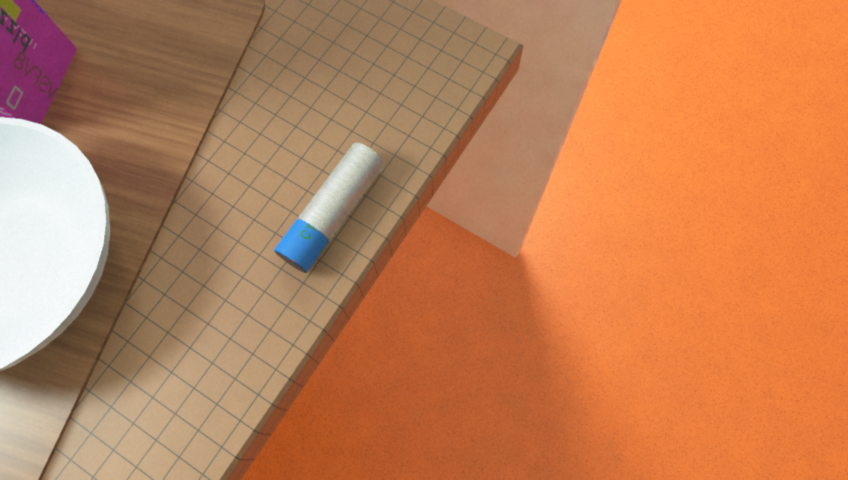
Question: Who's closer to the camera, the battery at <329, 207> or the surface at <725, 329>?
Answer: battery at <329, 207>

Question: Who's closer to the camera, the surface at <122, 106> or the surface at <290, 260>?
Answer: surface at <290, 260>

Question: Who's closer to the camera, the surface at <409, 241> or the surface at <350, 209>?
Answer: surface at <350, 209>

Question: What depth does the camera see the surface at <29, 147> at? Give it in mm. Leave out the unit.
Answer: 293

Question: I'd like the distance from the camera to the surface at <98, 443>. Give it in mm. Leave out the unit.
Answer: 272

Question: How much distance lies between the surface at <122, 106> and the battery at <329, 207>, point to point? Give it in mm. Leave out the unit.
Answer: 131

